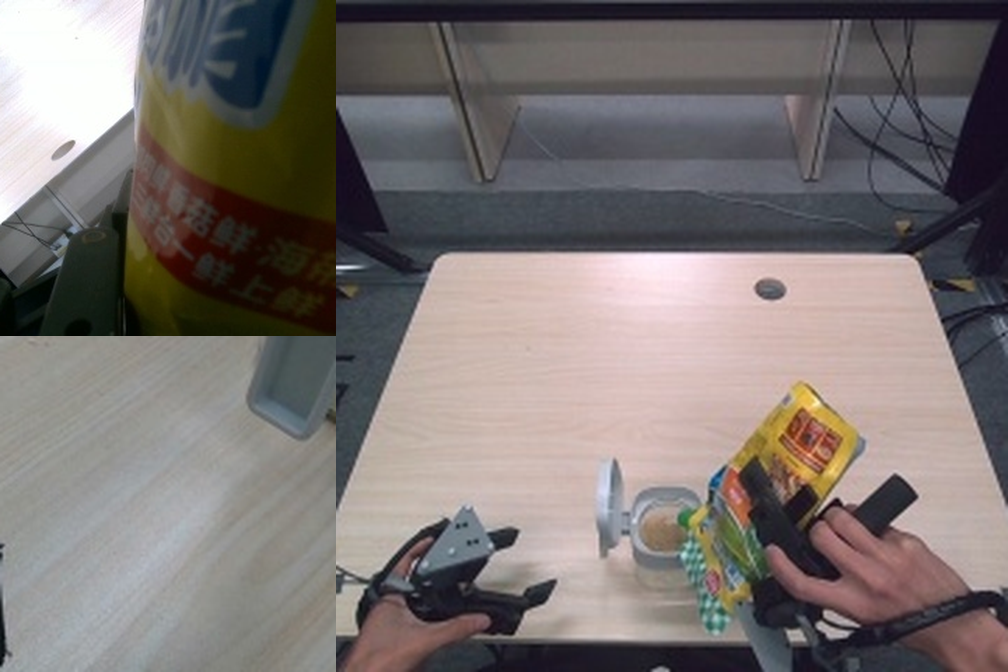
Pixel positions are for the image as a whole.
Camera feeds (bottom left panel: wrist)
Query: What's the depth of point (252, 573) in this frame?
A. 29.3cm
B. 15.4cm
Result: B
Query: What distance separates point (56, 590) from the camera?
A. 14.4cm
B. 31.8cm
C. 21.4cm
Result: A
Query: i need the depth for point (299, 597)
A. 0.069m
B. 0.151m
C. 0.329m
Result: B
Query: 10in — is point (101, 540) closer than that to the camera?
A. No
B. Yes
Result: B
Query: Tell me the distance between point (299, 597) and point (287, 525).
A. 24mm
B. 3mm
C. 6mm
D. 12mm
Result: A
